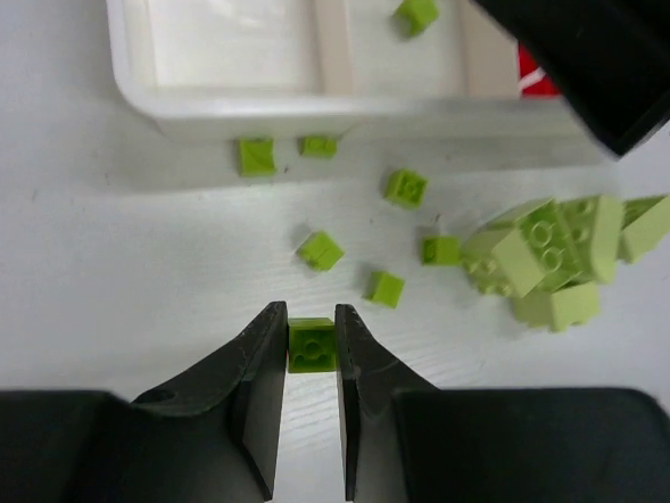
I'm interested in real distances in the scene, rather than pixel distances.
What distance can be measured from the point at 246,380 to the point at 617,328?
0.29 meters

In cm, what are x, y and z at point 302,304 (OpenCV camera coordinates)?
(-1.7, 2.7, 22.3)

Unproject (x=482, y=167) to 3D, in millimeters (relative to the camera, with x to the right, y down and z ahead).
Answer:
(86, -48, 259)

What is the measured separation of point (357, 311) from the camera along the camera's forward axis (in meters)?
0.23

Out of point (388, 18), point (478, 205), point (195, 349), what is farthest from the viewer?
point (478, 205)

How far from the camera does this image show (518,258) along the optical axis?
22.7 cm

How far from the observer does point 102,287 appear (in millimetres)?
194

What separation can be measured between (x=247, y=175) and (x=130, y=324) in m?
0.09

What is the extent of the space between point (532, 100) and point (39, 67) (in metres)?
0.21

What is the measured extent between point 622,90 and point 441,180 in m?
0.13

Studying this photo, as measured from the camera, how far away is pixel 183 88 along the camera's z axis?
204mm

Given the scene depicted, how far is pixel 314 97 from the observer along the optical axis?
0.534 feet

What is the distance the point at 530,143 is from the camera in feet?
0.89

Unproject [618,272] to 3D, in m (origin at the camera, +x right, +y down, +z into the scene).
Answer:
(0.187, 0.014, 0.290)

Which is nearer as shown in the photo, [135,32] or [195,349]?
[135,32]

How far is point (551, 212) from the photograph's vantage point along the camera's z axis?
24.8 centimetres

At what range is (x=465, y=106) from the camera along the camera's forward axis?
182 mm

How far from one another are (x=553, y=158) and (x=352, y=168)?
134 mm

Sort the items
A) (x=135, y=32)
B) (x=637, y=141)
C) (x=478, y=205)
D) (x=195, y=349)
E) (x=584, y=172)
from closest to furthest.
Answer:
(x=637, y=141), (x=135, y=32), (x=195, y=349), (x=478, y=205), (x=584, y=172)

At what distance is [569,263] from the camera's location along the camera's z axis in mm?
250

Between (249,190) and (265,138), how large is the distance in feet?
0.09

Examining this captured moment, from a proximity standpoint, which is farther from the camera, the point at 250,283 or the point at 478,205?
the point at 478,205
